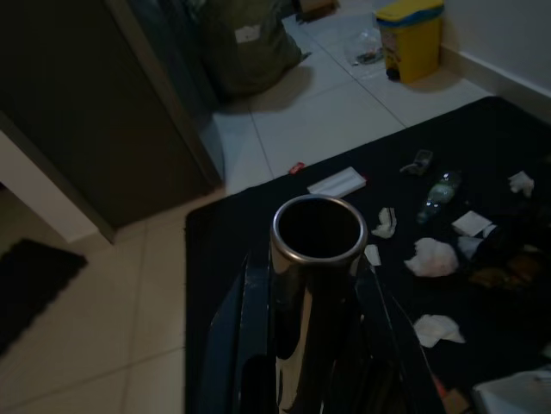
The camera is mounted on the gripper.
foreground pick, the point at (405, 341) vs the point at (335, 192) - the point at (405, 341)
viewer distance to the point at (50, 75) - 0.865 m
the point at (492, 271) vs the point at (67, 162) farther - the point at (67, 162)
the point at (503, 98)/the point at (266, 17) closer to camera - the point at (503, 98)
